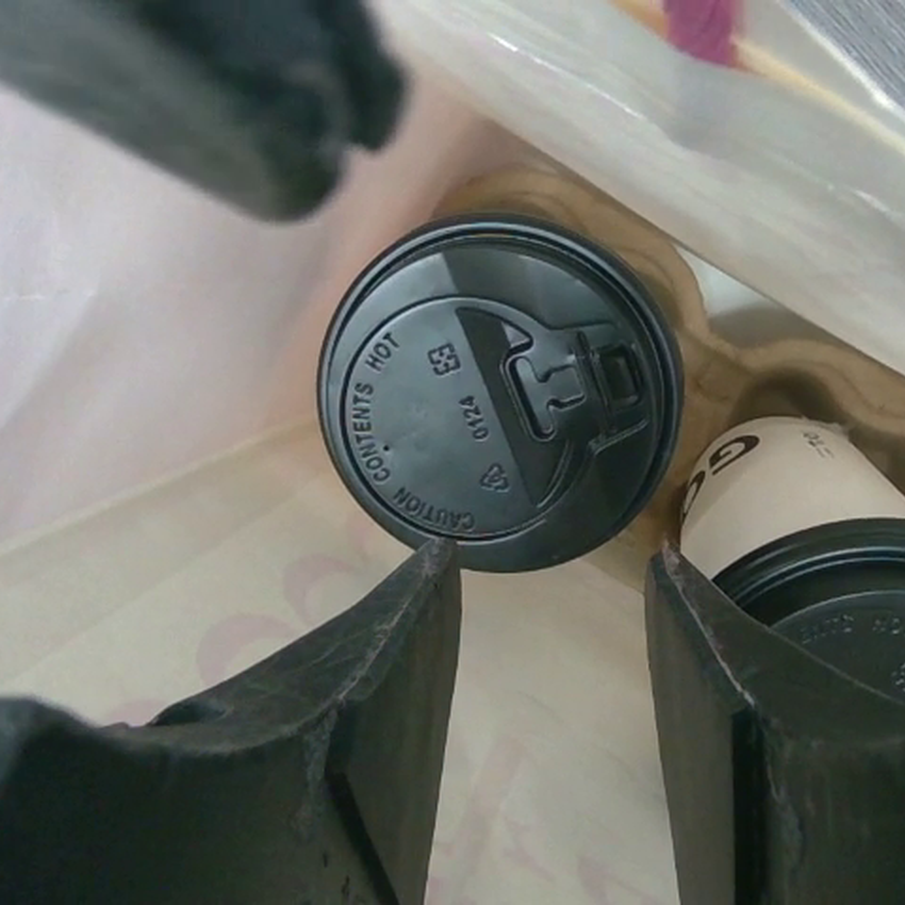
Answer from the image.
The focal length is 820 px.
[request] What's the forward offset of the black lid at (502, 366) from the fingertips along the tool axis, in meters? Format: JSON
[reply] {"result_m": 0.056}
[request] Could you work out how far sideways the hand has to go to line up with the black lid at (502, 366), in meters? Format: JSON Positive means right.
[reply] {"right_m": -0.012}
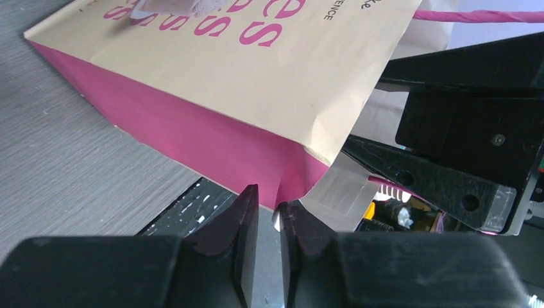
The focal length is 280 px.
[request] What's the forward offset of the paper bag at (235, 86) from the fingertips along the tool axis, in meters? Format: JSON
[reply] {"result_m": 0.018}
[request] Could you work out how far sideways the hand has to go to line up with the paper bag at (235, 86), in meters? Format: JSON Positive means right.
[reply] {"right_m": -0.014}
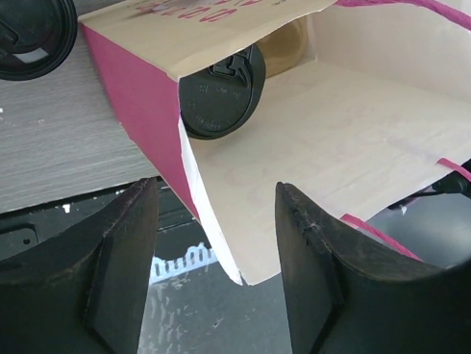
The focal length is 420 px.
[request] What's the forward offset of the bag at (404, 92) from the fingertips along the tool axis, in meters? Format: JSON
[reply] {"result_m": 0.144}
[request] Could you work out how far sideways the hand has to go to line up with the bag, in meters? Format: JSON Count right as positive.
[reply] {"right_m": 0.139}
